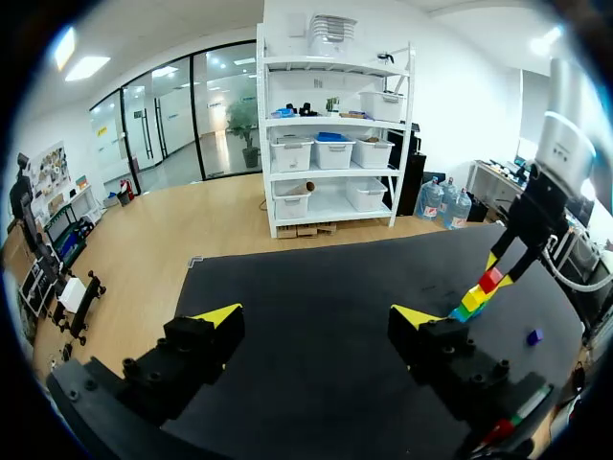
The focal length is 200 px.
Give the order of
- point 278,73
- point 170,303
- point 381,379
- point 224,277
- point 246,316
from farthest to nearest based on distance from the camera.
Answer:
point 278,73
point 170,303
point 224,277
point 246,316
point 381,379

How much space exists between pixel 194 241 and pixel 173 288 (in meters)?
0.576

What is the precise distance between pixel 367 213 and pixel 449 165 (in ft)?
4.600

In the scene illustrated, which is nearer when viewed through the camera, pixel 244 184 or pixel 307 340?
pixel 307 340

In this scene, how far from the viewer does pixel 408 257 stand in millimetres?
467

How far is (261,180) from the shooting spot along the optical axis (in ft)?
8.924

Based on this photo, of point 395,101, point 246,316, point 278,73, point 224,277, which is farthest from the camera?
point 278,73

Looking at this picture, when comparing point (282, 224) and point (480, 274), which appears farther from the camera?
point (282, 224)

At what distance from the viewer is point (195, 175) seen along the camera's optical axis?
2868 mm

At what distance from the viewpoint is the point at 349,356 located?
0.910ft

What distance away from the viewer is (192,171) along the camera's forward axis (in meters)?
2.820

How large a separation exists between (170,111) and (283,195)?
2.736 meters

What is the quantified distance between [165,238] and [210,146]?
1.704 m

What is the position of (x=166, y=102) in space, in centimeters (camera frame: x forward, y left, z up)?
(202.6, 240.2, 212.8)

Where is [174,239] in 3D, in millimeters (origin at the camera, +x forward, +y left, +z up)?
(1618, 1370, -46)

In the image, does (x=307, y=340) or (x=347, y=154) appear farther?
(x=347, y=154)

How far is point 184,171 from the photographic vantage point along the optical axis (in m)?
2.798

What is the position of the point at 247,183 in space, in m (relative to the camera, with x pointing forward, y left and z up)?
(2.660, 0.954, 0.715)

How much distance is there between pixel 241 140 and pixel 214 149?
0.477m

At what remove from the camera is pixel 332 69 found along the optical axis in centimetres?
130.3

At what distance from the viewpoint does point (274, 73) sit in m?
1.298

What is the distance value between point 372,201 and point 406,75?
45.70 inches

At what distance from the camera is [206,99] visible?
2.122 meters
